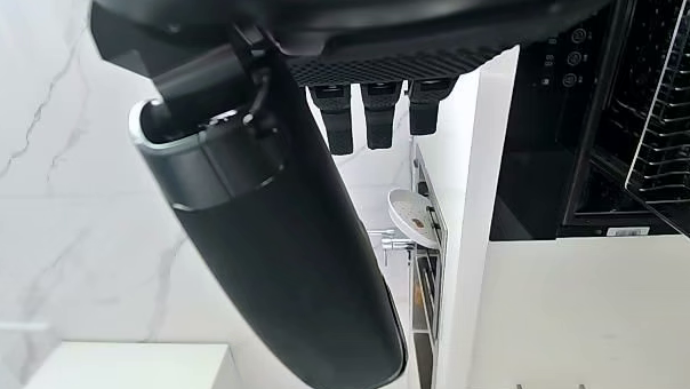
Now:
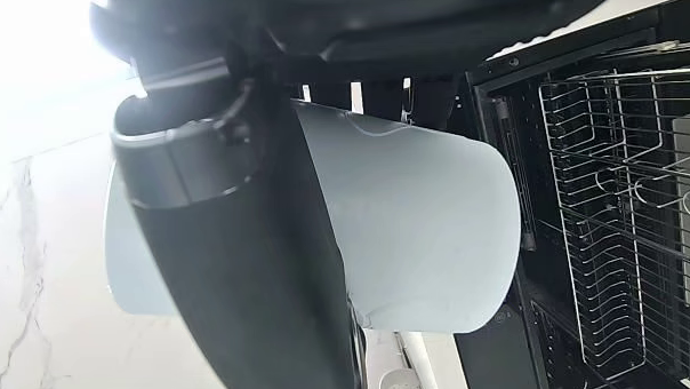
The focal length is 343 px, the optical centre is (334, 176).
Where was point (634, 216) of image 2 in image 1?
out of view
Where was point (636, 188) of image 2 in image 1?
out of view
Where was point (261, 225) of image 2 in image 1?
moved
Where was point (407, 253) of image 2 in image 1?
out of view
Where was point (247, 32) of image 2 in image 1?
on the gripper
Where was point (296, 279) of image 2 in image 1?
moved
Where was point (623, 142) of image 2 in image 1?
out of view
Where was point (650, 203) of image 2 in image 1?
out of view
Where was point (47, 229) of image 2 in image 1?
out of view
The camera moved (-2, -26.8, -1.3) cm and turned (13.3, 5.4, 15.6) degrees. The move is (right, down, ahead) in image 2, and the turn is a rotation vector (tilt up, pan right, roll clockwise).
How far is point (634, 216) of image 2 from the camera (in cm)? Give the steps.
In image 1: out of view, so can't triangulate
Estimated depth ≈ 45.1 cm
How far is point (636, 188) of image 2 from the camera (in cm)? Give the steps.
In image 1: out of view, so can't triangulate
Estimated depth ≈ 44.1 cm
